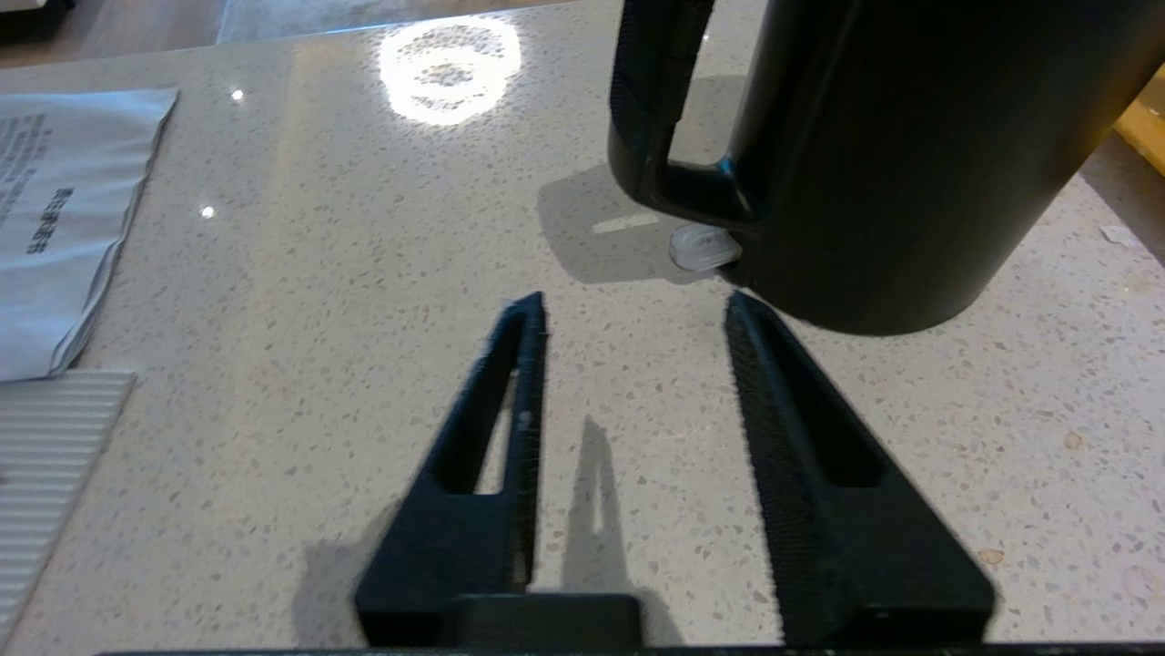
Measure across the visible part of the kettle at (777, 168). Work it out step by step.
Physical span: about 15.9 cm
Edges: (610, 168), (1078, 168)
Span in the image = 1078 - 610 = 468 px
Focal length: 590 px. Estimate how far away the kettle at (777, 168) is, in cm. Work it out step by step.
Distance from the camera = focal length * physical span / span in the image = 590 * 15.9 / 468 = 20.0 cm
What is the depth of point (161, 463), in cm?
24.5
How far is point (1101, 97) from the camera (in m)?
0.17
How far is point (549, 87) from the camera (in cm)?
35.5
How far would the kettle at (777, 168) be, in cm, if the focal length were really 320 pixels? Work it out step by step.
Distance from the camera = focal length * physical span / span in the image = 320 * 15.9 / 468 = 10.9 cm
